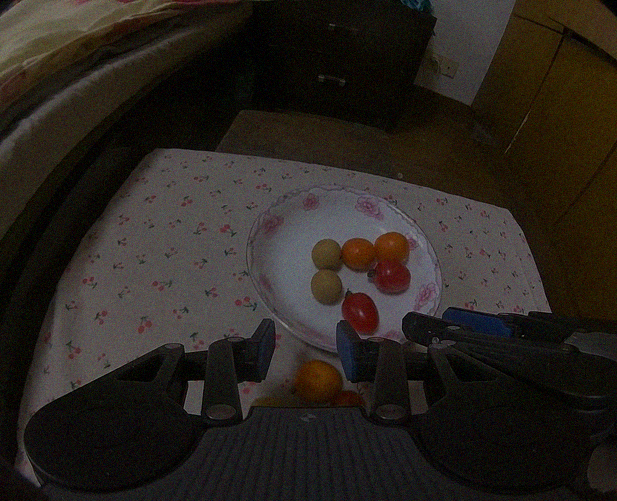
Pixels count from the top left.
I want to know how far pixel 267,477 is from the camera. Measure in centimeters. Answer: Approx. 4.2 cm.
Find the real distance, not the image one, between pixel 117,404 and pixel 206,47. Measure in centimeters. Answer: Approx. 65.6 cm.
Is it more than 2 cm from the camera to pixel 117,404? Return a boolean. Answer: True
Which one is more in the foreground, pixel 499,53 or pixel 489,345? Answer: Pixel 489,345.
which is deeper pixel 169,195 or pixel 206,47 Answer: Pixel 206,47.
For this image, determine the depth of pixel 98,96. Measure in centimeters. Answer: Approx. 21.7 cm.
